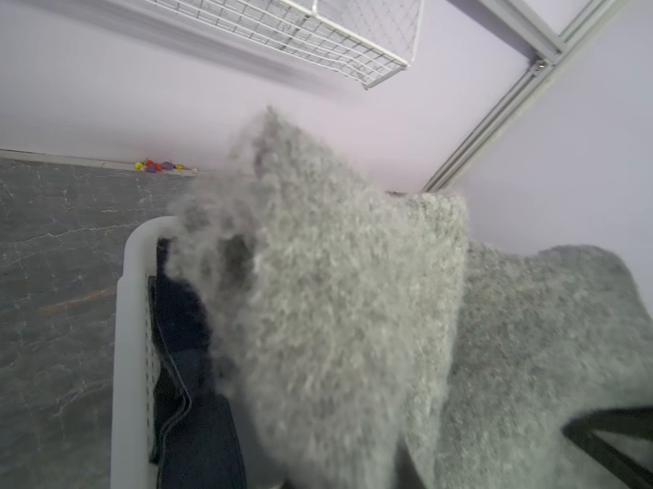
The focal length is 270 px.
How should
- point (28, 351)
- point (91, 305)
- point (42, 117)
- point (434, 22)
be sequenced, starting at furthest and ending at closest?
point (434, 22) → point (42, 117) → point (91, 305) → point (28, 351)

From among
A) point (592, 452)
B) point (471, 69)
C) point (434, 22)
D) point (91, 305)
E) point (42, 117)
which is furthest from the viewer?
point (471, 69)

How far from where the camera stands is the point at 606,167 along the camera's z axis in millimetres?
449

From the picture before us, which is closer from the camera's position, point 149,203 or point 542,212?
point 149,203

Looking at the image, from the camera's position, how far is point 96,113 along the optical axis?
378 millimetres

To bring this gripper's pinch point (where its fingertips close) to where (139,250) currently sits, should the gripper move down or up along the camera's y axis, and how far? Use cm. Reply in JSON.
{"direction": "up", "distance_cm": 4.4}

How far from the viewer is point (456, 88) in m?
0.528

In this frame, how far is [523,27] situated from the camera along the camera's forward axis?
434 millimetres

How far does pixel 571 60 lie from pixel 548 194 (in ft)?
0.773

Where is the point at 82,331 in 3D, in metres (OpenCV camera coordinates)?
(-0.252, 0.084, 0.300)

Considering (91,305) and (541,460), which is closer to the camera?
(541,460)

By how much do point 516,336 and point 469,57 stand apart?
1.716ft

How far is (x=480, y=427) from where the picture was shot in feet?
0.458

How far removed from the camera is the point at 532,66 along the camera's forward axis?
536 millimetres

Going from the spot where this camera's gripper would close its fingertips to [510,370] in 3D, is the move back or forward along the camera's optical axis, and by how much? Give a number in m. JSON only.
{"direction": "forward", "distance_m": 0.047}

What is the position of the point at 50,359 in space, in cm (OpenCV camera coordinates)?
(-26.3, 10.3, 27.9)

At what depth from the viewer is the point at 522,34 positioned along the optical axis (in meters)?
0.443

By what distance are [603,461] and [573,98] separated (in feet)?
1.979

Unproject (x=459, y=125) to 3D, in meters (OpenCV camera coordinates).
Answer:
(0.307, -0.256, 0.611)

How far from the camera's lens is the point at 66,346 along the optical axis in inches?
11.35

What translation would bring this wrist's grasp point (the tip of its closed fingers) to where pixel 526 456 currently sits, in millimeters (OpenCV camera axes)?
(103, 58, 48)

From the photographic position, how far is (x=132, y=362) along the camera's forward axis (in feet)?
0.708

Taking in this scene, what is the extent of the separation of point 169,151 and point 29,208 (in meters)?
0.177

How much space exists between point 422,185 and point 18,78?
0.745 m

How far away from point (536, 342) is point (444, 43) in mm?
485

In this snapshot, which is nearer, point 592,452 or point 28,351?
point 592,452

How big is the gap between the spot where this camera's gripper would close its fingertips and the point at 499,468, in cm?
11.5
